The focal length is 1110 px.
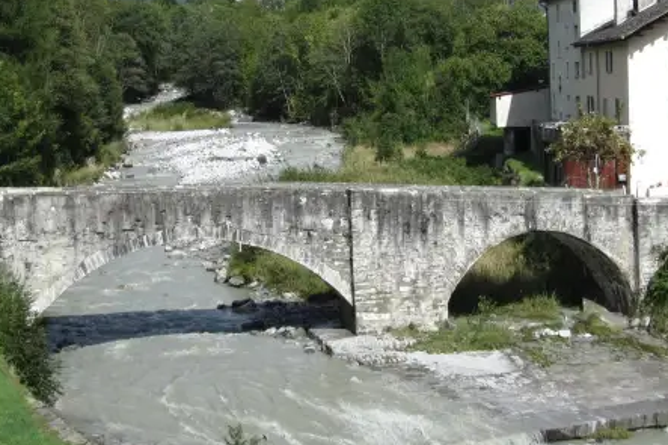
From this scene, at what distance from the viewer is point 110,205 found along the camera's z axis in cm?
2779

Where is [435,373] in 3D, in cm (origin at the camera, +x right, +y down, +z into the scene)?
(242, 361, 2714)

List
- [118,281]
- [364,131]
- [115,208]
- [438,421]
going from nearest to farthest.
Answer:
[438,421] → [115,208] → [118,281] → [364,131]

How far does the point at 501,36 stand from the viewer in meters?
60.7

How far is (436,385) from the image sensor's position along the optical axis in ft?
85.8

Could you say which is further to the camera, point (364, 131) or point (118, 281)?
point (364, 131)

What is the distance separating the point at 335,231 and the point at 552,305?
7298mm

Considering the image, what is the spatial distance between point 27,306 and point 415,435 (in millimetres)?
9830

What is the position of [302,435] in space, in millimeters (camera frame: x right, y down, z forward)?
(-657, 4342, 23092)

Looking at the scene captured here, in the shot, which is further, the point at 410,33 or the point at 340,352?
the point at 410,33

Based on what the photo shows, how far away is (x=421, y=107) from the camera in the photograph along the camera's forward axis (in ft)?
205

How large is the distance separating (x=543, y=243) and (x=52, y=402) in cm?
1691

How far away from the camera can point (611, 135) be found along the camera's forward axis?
3788cm

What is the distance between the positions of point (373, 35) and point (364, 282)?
159 ft

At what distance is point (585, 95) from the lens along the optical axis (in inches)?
1784

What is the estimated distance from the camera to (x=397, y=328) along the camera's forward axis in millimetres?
30182

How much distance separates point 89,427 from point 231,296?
43.3ft

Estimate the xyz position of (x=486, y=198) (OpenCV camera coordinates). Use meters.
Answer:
(4.09, -0.66, 30.11)

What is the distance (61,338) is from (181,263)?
11485 millimetres

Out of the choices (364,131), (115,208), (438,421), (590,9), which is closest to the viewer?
(438,421)

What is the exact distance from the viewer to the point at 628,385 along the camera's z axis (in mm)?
25831

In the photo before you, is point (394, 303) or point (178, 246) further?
point (178, 246)

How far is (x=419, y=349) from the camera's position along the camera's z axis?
2900cm
